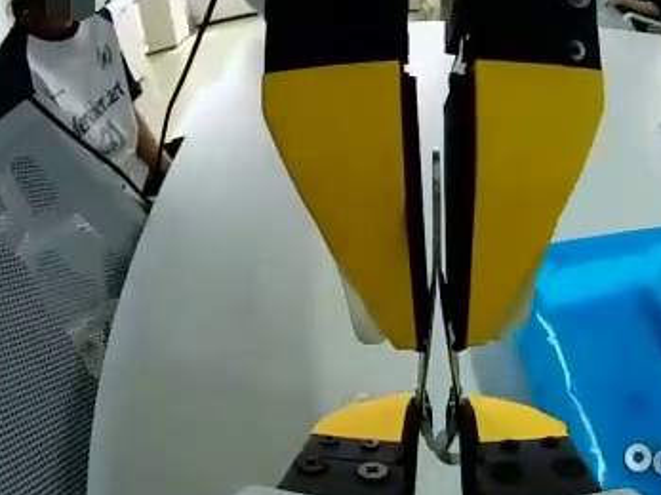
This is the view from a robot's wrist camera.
The point at [193, 120] — depth? Use centimetres. 48.5 centimetres
How far back from the lens is the point at [490, 164]? Use centimetres. 5.4 centimetres
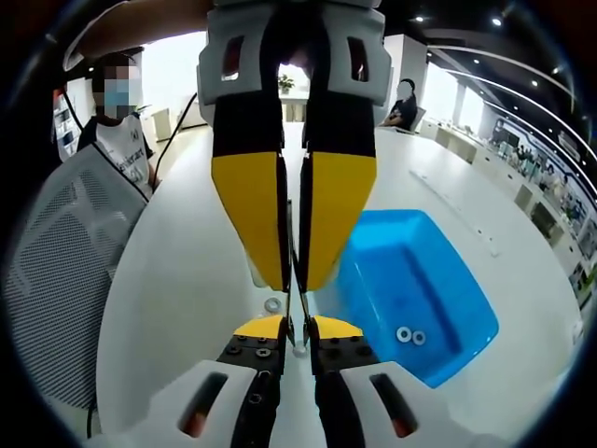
The washer at pixel [272, 303] — depth? Use centimetres. 16.8 centimetres
How far back from the lens is the point at [176, 162]? Use centimetres. 40.0 centimetres
